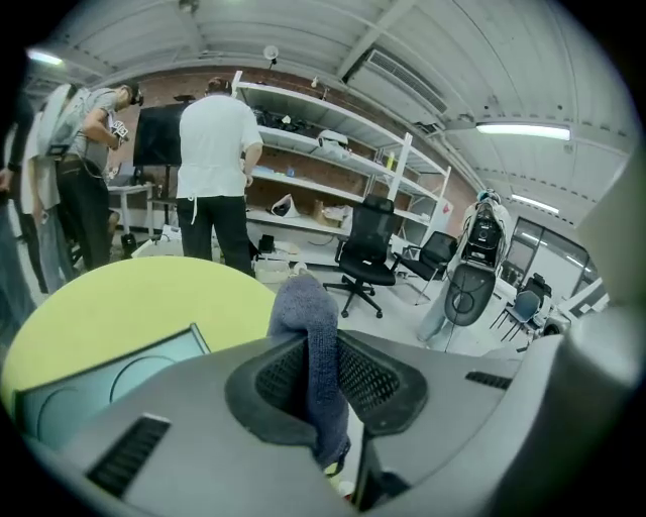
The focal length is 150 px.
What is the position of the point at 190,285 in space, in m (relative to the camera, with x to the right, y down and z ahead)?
(-0.295, 0.068, 0.274)

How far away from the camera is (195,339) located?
119 millimetres

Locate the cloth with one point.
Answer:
(304, 308)

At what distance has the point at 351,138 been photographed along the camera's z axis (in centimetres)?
200.3

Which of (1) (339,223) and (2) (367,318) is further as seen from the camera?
(1) (339,223)

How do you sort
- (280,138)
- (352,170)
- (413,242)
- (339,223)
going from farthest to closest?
(413,242) > (352,170) > (339,223) > (280,138)

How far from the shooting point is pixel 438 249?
6.619 feet

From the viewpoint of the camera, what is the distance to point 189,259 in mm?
344

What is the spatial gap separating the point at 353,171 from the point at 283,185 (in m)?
1.152

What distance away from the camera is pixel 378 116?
1960 millimetres

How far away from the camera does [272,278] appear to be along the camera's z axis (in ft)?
5.147

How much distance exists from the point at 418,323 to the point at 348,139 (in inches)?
107.97

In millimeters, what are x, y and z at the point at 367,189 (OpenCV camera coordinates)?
(749, -1109, 2431)

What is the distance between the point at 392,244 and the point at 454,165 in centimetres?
273.2

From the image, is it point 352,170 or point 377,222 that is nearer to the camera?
point 377,222

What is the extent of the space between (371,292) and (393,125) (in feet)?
9.225

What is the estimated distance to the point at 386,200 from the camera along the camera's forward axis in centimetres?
169.0

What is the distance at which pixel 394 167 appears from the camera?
2214 mm
